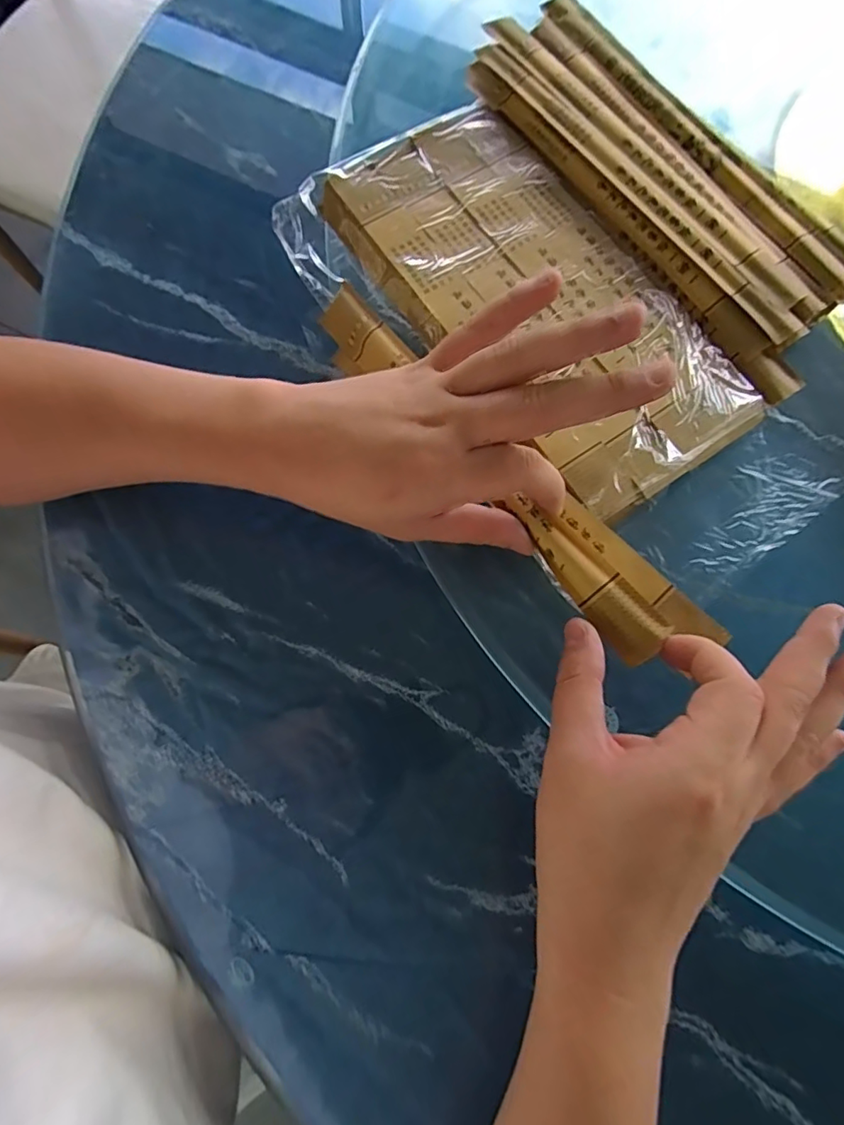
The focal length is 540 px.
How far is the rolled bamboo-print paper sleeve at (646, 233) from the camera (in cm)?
31.9
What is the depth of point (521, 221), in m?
0.305
